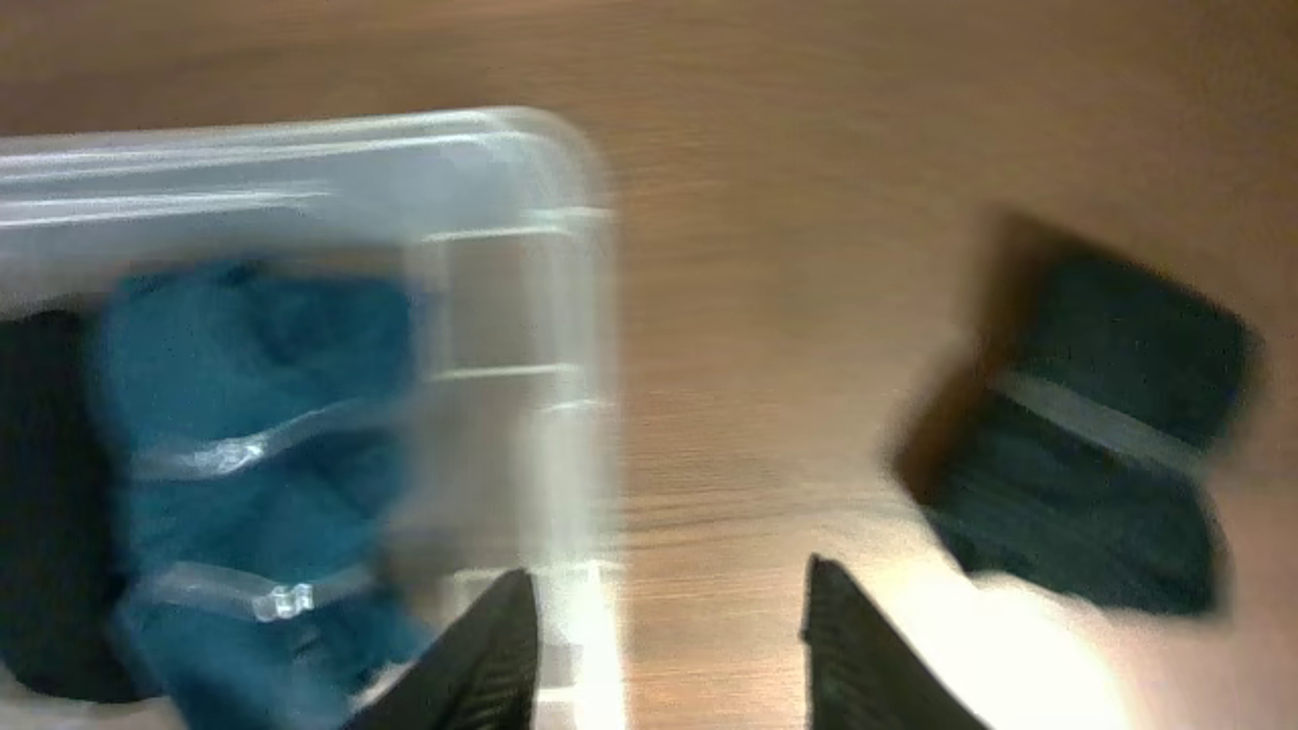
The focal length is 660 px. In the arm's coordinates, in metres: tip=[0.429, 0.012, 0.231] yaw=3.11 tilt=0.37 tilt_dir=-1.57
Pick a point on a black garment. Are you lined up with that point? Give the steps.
Black garment: pixel (1075, 509)
Where the gripper would land: (650, 405)
Offset right in the image ≈ 0.193 m
Offset up in the image ≈ -0.042 m
Image right, in the arm's axes = (cos(yaw), sin(yaw)) = (cos(3.11), sin(3.11)) = (-1.000, 0.032)
Image up, in the arm's axes = (-sin(yaw), cos(yaw)) = (-0.032, -1.000)
Move = offset right × image right + offset up × image up = 0.193 × (-1.000, 0.032) + (-0.042) × (-0.032, -1.000) = (-0.192, 0.048) m
Target = tip + move = (0.429, 0.012) + (-0.192, 0.048) = (0.237, 0.060) m
Length of the move = √((-0.192)² + 0.048²) = 0.198 m
Lined up (within 0.02 m)? 0.198 ≥ 0.02, so no
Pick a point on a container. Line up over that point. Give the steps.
Container: pixel (457, 195)
Where the gripper would land: (650, 405)
Offset right in the image ≈ -0.096 m
Offset up in the image ≈ 0.104 m
Image right, in the arm's axes = (cos(yaw), sin(yaw)) = (cos(3.11), sin(3.11)) = (-1.000, 0.032)
Image up, in the arm's axes = (-sin(yaw), cos(yaw)) = (-0.032, -1.000)
Move = offset right × image right + offset up × image up = -0.096 × (-1.000, 0.032) + 0.104 × (-0.032, -1.000) = (0.093, -0.107) m
Target = tip + move = (0.429, 0.012) + (0.093, -0.107) = (0.522, -0.095) m
Length of the move = √(0.093² + (-0.107)²) = 0.142 m
Lined up to begin with (within 0.02 m)? 0.142 ≥ 0.02, so no
